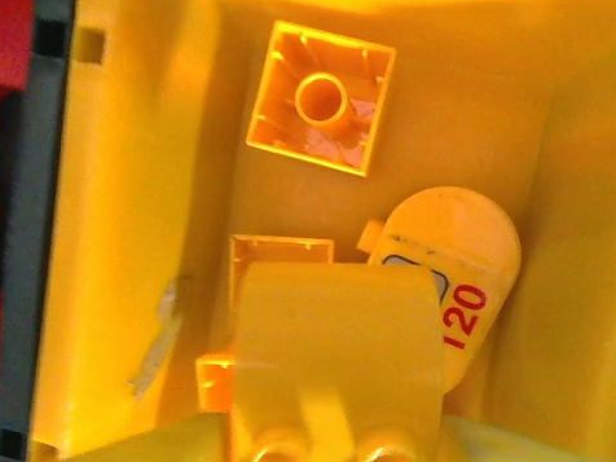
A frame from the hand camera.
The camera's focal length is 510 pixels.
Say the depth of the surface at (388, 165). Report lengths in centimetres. I'd estimate 16.7 cm.
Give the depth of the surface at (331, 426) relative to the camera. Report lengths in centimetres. Estimated at 8.0 cm.
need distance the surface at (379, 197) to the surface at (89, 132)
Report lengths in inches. Approximately 3.7 in.
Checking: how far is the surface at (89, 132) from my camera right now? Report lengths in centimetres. The depth is 10.4 cm.
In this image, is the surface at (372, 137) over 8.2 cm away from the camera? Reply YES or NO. YES
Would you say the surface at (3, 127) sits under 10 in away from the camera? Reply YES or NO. YES
